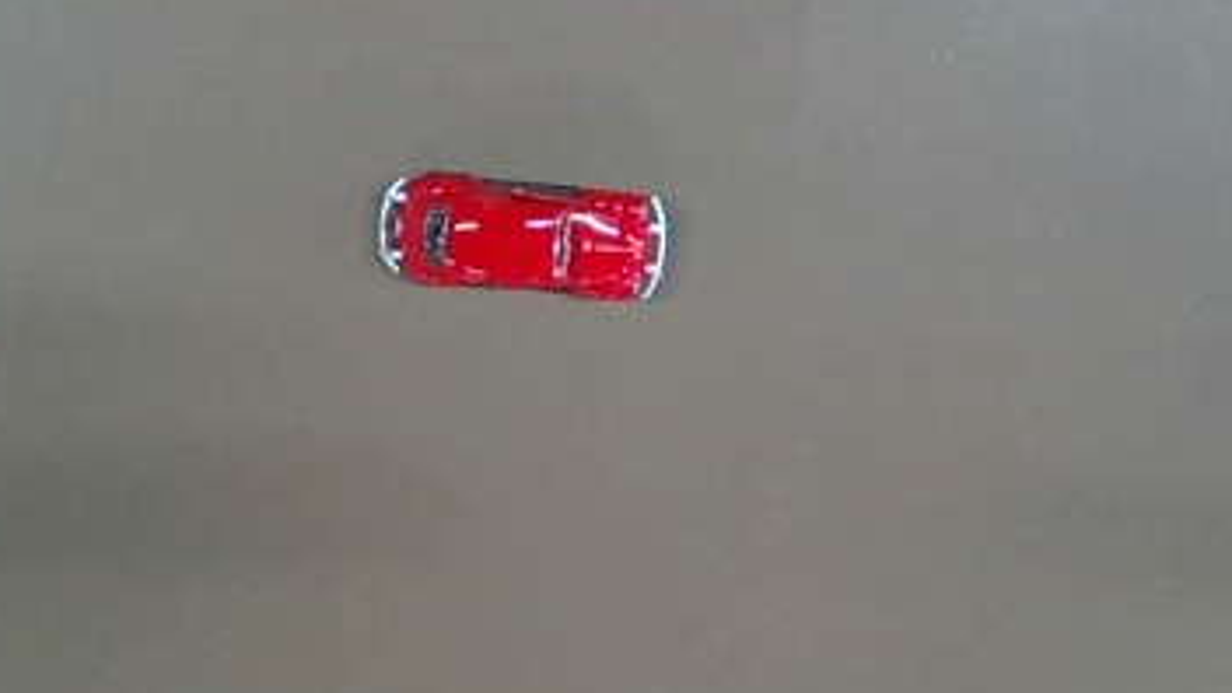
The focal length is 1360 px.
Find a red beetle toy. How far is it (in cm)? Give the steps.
Pixel: (526, 232)
Endpoints: (381, 224), (666, 250)
Apparent span = sqrt((666 - 381)^2 + (250 - 224)^2) = 286 px
Real span ≈ 11.8 cm
Distance = focal length * real span / apparent span = 1360 * 11.8 / 286 = 56.1 cm
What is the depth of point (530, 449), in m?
0.583
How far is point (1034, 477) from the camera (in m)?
0.589
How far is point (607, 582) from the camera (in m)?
0.592
